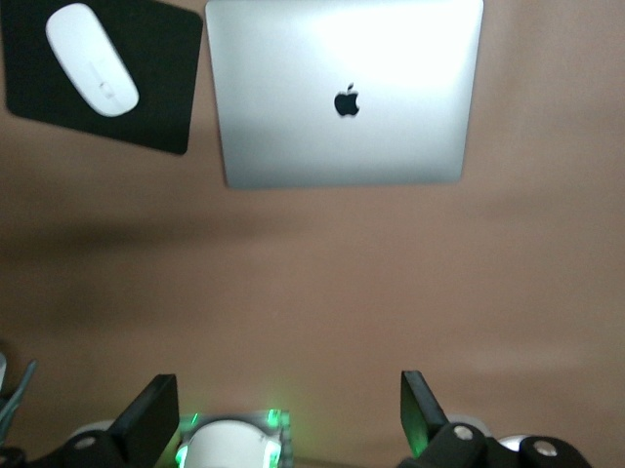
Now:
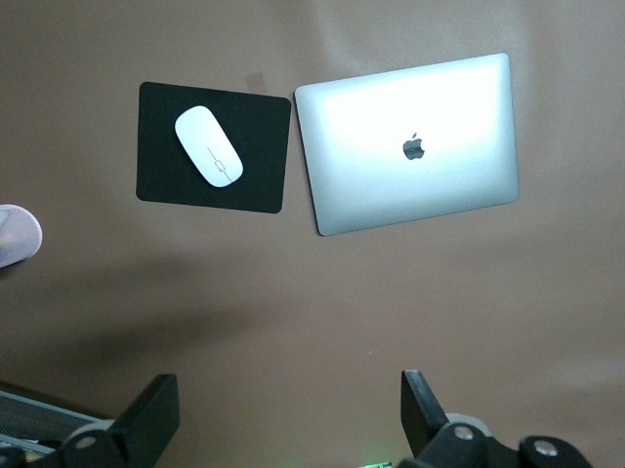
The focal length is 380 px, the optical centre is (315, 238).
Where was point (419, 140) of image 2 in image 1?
[355, 94]
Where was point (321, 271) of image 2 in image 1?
[228, 227]
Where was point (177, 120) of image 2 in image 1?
[50, 19]
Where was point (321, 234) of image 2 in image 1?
[229, 186]
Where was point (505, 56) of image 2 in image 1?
[480, 2]
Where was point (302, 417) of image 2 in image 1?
[199, 365]
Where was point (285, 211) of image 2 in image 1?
[189, 154]
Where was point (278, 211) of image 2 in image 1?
[181, 153]
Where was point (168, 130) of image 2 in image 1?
[39, 31]
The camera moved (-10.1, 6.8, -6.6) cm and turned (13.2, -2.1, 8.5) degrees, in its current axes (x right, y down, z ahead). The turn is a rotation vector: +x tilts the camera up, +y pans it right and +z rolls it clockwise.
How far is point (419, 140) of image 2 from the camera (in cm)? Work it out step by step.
Same point in image 1: (355, 94)
Lens distortion: small
Corrected for the turn = (355, 94) rotated by (-13.2, 2.1, -8.5) degrees = (352, 182)
Parallax in x = 352 − 419 = -67 px
Pixels from centre = 352 − 315 = 37 px
Depth = (focal length × move right − pixels from centre × move ahead) / parallax = (380 × (-10.1) − 37 × (-6.6)) / (-67) = (-3838 − (-244.2)) / (-67) = -3593.8 / (-67) = 53.6 cm
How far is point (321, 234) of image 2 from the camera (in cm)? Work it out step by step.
Same point in image 1: (229, 186)
Lens distortion: small
Corrected for the turn = (229, 186) rotated by (-13.2, 2.1, -8.5) degrees = (243, 286)
Parallax in x = 243 − 321 = -78 px
Pixels from centre = 243 − 315 = -72 px
Depth = (focal length × move right − pixels from centre × move ahead) / parallax = (380 × (-10.1) − (-72) × (-6.6)) / (-78) = (-3838 − 475.2) / (-78) = -4313.2 / (-78) = 55.3 cm
